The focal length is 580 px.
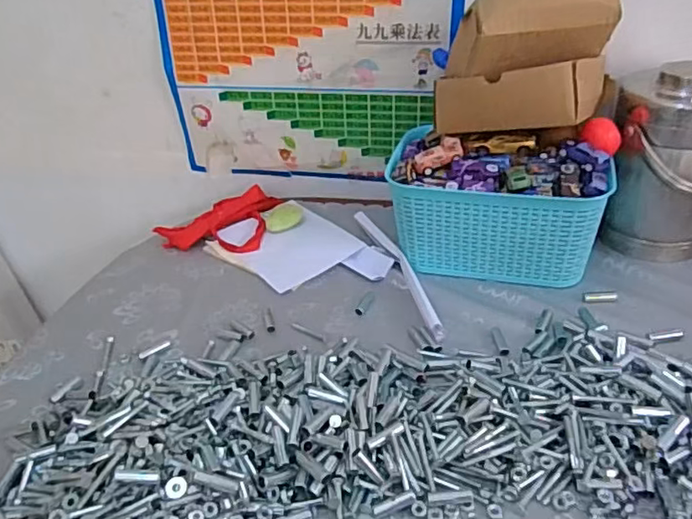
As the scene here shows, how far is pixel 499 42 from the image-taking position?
0.67 m

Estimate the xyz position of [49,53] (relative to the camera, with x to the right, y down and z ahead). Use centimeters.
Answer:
(-51.2, -35.6, 100.8)

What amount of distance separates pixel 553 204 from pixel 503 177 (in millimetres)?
68

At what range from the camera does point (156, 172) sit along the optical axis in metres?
1.11

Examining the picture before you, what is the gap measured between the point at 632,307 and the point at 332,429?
412 mm

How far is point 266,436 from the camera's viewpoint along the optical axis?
0.55 meters

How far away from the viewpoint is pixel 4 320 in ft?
4.34

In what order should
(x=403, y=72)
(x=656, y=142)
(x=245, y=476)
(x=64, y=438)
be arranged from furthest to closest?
(x=403, y=72) > (x=656, y=142) > (x=64, y=438) > (x=245, y=476)

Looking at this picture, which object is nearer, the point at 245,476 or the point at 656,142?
the point at 245,476

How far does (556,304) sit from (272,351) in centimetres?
35.6

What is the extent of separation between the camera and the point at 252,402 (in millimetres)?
596

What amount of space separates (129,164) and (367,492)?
0.83 metres

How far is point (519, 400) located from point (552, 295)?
21.3cm

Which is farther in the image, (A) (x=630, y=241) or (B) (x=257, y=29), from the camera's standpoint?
(B) (x=257, y=29)

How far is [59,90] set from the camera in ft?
3.44

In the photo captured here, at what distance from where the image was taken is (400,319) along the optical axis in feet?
2.39

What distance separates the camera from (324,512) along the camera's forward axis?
516mm

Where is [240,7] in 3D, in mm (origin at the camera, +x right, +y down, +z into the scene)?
(-157, -377, 872)

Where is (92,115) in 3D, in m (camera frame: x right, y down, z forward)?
(-0.464, -0.265, 1.066)

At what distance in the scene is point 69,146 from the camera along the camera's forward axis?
3.679 feet

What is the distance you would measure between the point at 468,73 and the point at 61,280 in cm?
102.4

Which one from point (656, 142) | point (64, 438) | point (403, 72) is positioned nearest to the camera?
point (64, 438)

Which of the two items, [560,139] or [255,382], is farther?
[560,139]
